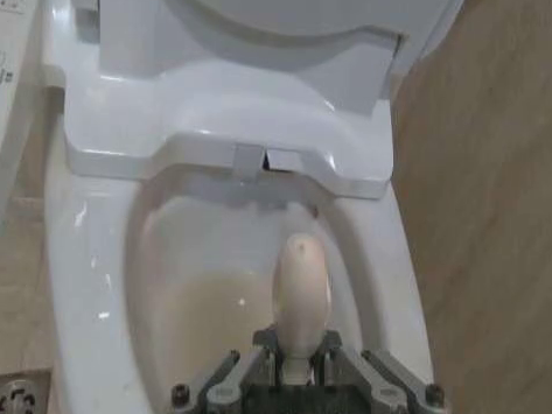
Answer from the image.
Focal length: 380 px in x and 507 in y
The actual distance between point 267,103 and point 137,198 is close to 167 mm.
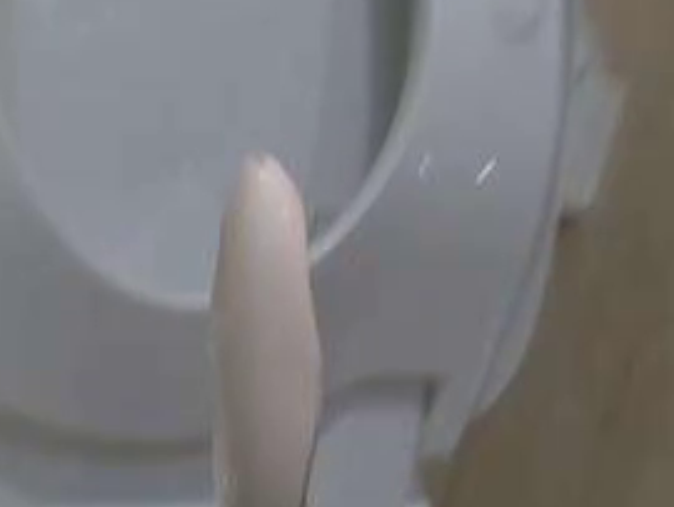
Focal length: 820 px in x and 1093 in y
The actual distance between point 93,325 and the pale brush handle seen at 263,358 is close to 206 mm.
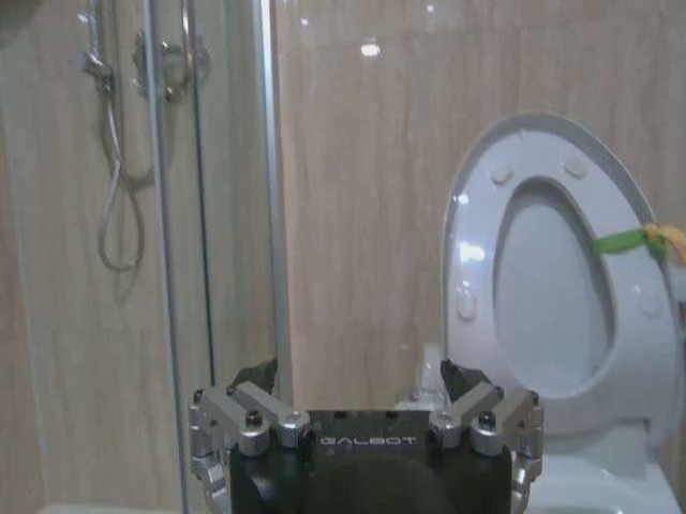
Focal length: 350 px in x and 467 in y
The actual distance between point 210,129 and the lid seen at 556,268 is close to 684 mm.
